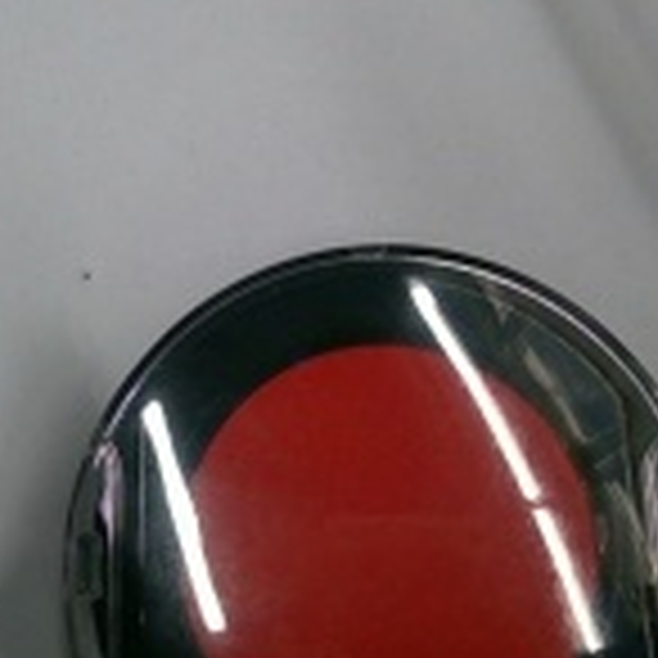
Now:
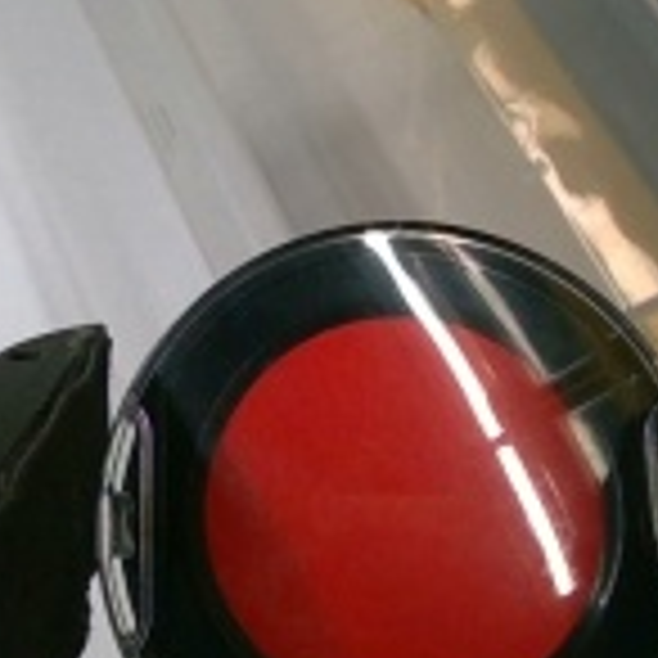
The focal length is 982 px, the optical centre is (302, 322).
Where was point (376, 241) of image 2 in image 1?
moved
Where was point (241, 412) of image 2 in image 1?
moved
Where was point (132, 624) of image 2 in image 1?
on the gripper
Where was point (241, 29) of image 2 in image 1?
out of view
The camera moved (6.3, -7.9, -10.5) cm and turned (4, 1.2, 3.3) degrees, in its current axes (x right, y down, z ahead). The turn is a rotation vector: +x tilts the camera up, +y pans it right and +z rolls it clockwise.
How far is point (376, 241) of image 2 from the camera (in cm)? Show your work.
Match in image 1: it moved, so can't triangulate
Estimated depth ≈ 9.1 cm
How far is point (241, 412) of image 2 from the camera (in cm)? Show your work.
Match in image 1: it moved, so can't triangulate
Estimated depth ≈ 9.1 cm
